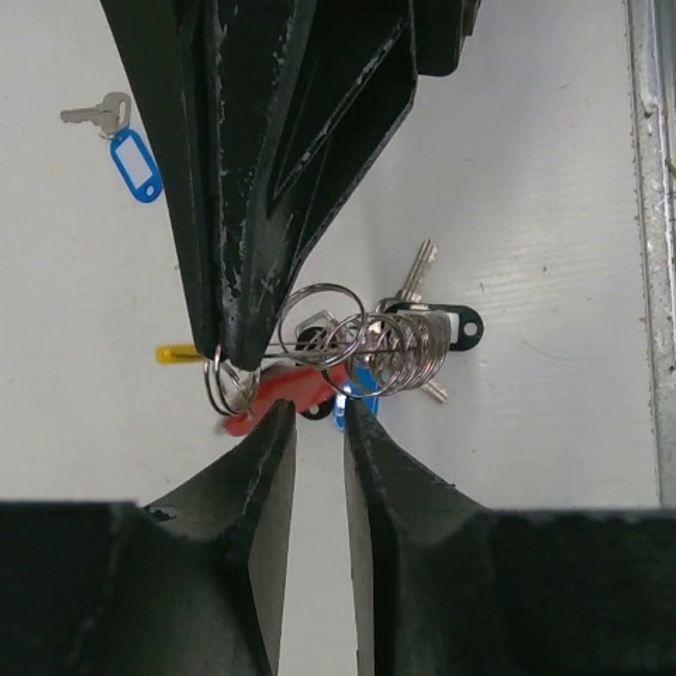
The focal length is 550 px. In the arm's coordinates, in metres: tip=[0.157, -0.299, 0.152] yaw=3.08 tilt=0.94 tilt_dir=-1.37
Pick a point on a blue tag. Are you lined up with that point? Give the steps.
Blue tag: pixel (131, 155)
Going straight down, the gripper lands at: (413, 386)
Error right in the picture ~ -0.167 m
Error up in the picture ~ 0.132 m
Picture right, in the arm's axes = (cos(yaw), sin(yaw)) = (cos(3.08), sin(3.08)) = (-0.998, 0.062)
Picture up, in the arm's axes = (-sin(yaw), cos(yaw)) = (-0.062, -0.998)
Move = error right * picture right + error up * picture up = -0.167 * (-0.998, 0.062) + 0.132 * (-0.062, -0.998) = (0.158, -0.142) m
New position = tip + move = (0.157, -0.299) + (0.158, -0.142) = (0.315, -0.441) m
Length of the move = sqrt(0.158**2 + (-0.142)**2) = 0.212 m
Lined up (within 0.02 m)? 0.212 >= 0.02, so no
